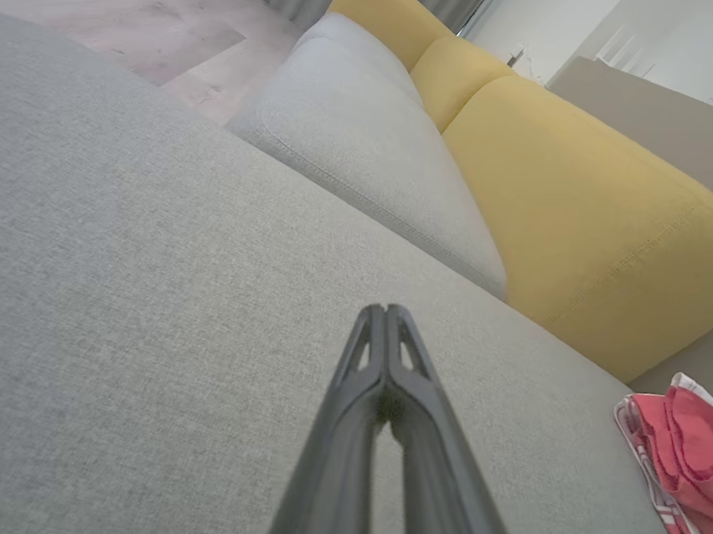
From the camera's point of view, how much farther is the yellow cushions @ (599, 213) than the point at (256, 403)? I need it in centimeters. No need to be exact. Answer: 52
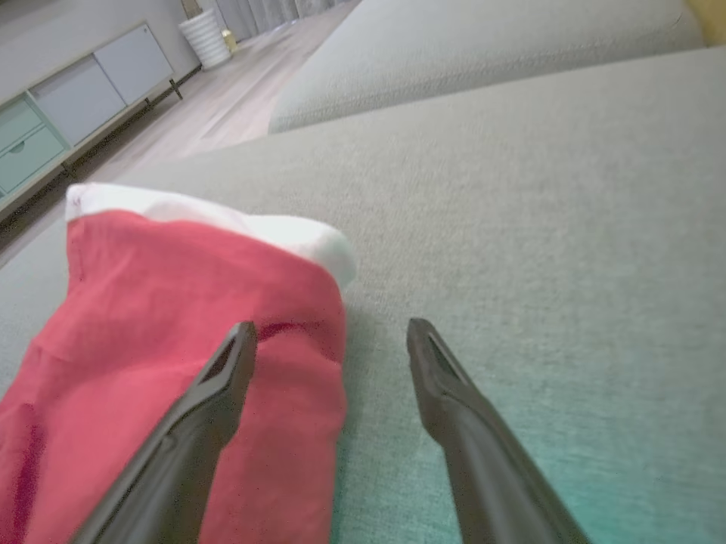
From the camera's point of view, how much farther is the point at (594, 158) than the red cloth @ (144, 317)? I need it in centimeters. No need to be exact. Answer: 7
